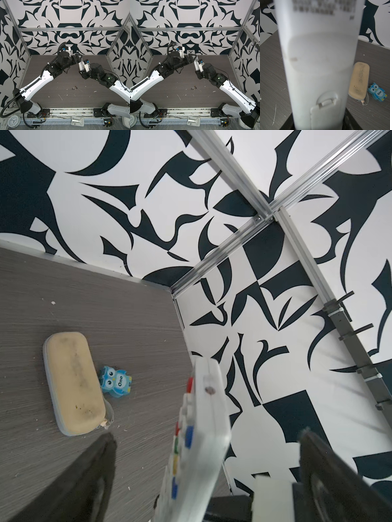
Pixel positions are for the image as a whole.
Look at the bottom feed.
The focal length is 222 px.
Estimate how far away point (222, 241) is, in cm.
75.4
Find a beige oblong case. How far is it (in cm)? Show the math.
Pixel: (74, 382)
Edge pixels: (62, 332), (89, 432)
Size in pixels = √((89 − 62)² + (432 − 332)²) = 104 px
Real size ≈ 18.0 cm
Depth = focal length × real size / size in pixels = 222 × 18.0 / 104 = 38.4 cm
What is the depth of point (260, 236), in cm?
70.6
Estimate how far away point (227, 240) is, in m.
0.75
